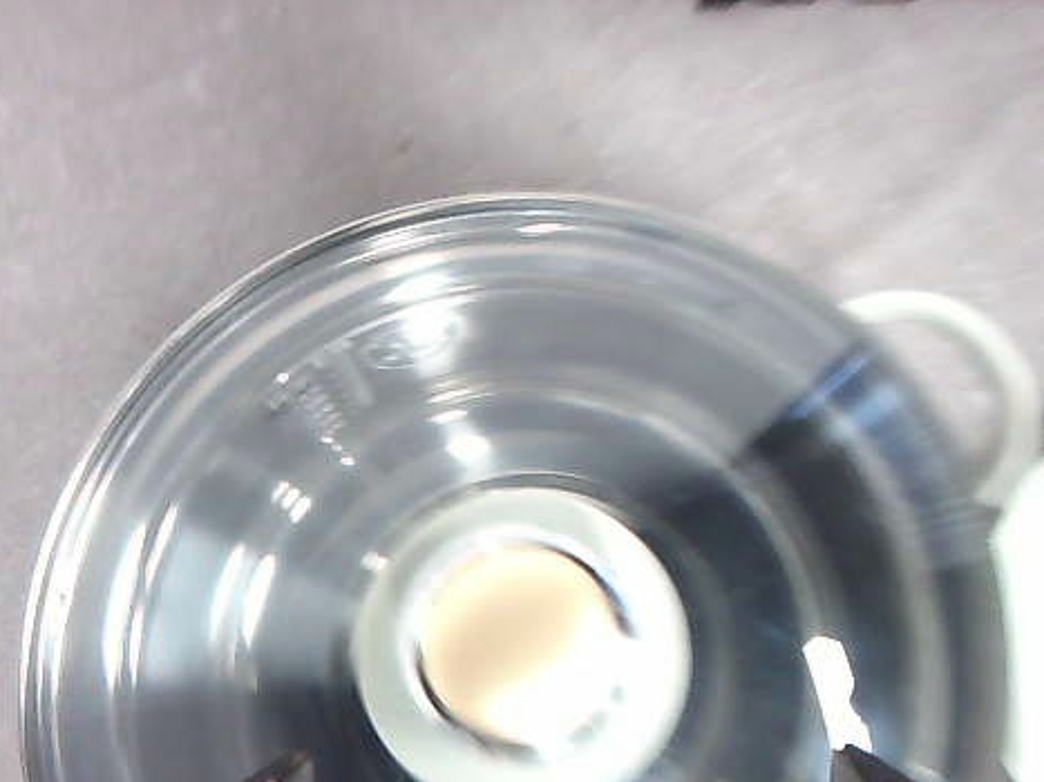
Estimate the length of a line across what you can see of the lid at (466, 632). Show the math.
Actual span ≈ 24.0 cm
Opposite edges: (27, 632), (995, 632)
Span in pixels = 995 − 27 = 968 px
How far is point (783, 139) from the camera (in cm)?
43.0
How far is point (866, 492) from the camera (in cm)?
28.1
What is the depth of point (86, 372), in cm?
40.5
